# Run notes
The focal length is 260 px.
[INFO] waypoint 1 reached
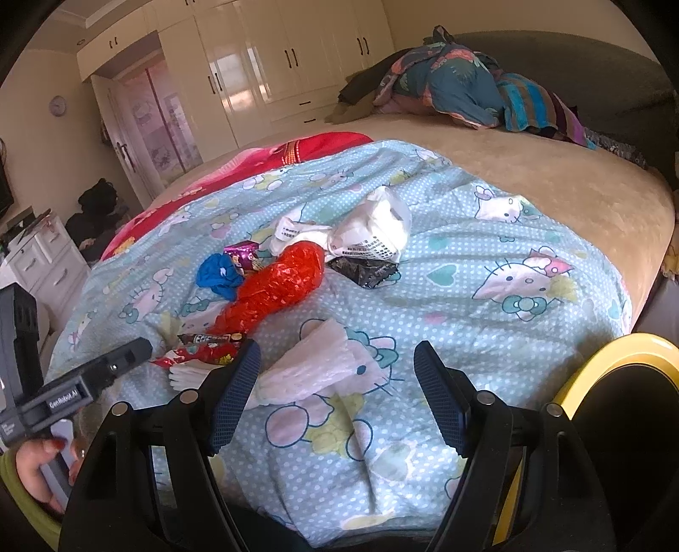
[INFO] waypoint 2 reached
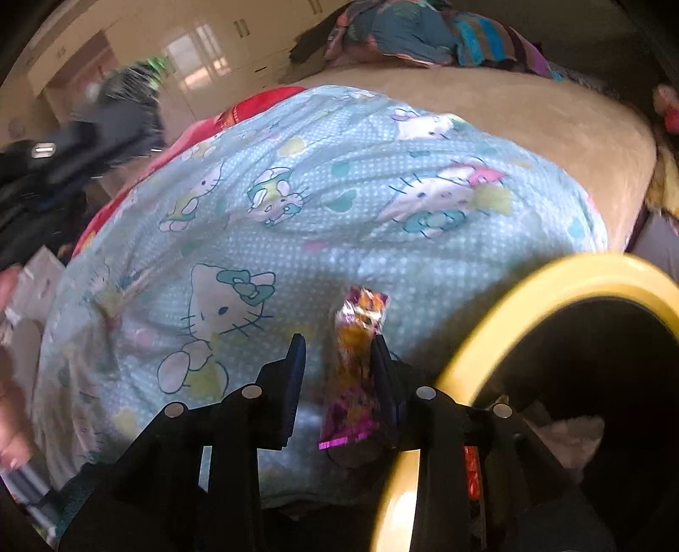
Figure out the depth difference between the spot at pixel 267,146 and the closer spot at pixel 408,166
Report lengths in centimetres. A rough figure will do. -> 13 centimeters.
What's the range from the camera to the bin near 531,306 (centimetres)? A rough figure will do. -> 10 centimeters.
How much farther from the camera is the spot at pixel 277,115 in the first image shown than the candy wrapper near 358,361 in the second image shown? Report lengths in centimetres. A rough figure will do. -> 215 centimeters.
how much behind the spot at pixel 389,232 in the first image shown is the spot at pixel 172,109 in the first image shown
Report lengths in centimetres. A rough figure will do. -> 210 centimeters.
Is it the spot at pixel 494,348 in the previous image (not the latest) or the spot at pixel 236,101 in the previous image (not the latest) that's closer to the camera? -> The spot at pixel 494,348 in the previous image (not the latest).
